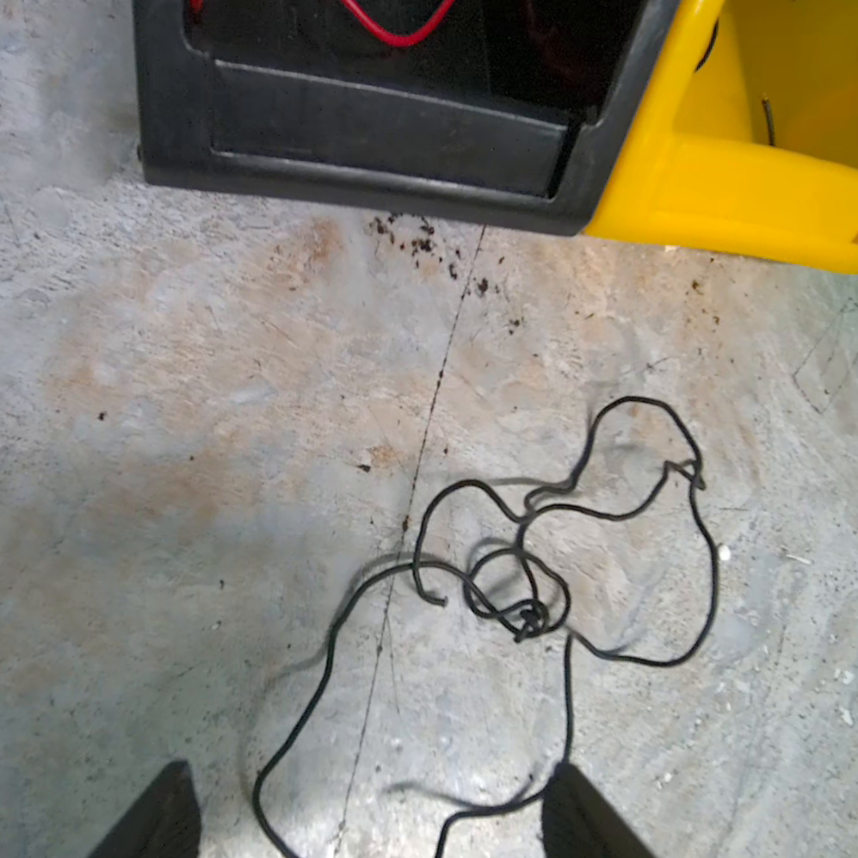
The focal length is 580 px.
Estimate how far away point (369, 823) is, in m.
0.151
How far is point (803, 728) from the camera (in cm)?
19.8
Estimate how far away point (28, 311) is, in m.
0.146
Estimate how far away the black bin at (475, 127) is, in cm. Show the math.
Physical size ≈ 11.9 cm
Opposite edges: (138, 79), (648, 79)
Size in pixels = 648 − 138 = 510 px
Distance = focal length × physical size ÷ size in pixels = 580 × 11.9 ÷ 510 = 13.5 cm
